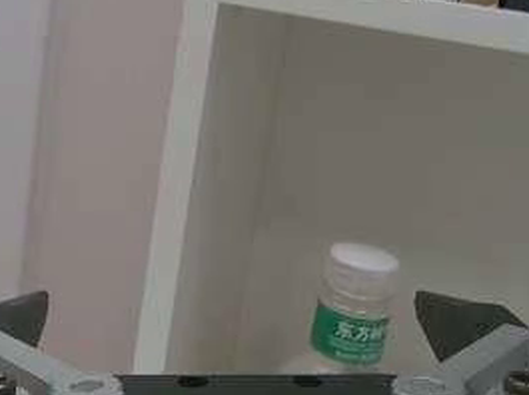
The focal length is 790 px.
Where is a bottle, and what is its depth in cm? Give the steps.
Pixel: (360, 274)
Endpoints: (317, 304), (385, 331)
Size in the image = sqrt((385 - 317)**2 + (331 - 304)**2) = 73 px
Actual size ~ 4.0 cm
Distance = focal length * actual size / size in the image = 790 * 4.0 / 73 = 43.3 cm
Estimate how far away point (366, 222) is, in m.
0.638
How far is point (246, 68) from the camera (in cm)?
49.9
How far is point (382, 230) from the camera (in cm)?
63.5
